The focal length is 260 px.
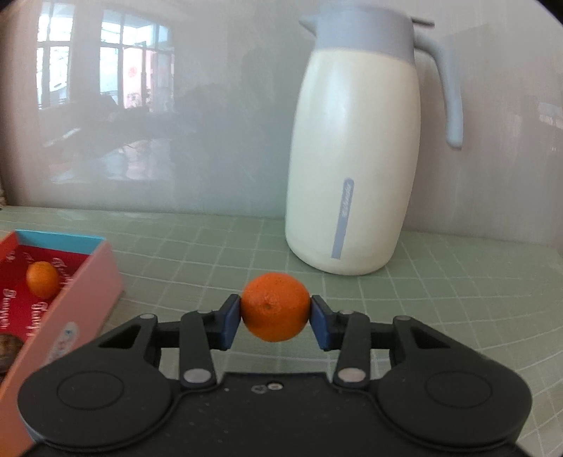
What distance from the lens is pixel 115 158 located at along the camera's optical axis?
355 millimetres

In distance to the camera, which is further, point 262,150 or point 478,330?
point 262,150

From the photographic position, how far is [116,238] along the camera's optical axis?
0.979 ft

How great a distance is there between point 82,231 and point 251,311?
0.330 meters

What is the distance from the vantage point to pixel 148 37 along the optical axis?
0.256 m

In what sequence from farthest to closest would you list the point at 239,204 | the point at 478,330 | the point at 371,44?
the point at 239,204 > the point at 478,330 > the point at 371,44

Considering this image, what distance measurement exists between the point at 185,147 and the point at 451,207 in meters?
0.405

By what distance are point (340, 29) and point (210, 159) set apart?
24.3cm

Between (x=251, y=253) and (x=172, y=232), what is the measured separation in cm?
11.0

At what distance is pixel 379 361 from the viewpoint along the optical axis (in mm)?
167

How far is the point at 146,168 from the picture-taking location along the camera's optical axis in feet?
1.184

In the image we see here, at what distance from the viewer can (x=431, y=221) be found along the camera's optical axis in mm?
351

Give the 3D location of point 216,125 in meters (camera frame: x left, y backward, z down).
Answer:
(0.079, -0.321, -0.153)

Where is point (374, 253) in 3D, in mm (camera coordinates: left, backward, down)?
(-95, -242, 14)

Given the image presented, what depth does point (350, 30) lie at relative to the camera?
0.158m

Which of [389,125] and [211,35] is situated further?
[211,35]

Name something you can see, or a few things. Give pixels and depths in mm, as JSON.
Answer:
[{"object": "tangerine", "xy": [276, 306], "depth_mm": 115}]

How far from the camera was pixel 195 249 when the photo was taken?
0.288 m
